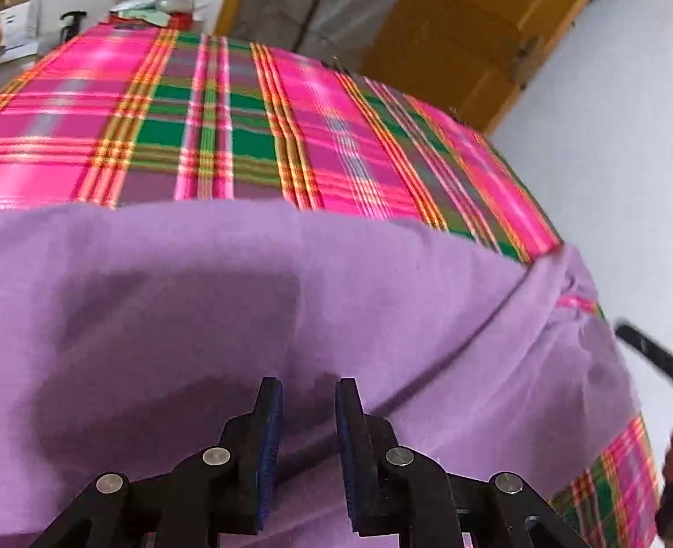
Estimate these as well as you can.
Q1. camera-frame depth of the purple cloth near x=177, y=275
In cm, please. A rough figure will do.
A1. Approx. 13 cm.

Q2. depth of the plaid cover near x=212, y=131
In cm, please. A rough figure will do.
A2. Approx. 26 cm.

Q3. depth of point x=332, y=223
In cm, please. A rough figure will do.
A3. Approx. 17 cm.

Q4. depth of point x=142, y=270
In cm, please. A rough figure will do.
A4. Approx. 12 cm.

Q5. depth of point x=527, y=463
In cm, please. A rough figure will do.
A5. Approx. 19 cm.

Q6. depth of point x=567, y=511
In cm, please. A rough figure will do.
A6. Approx. 18 cm.

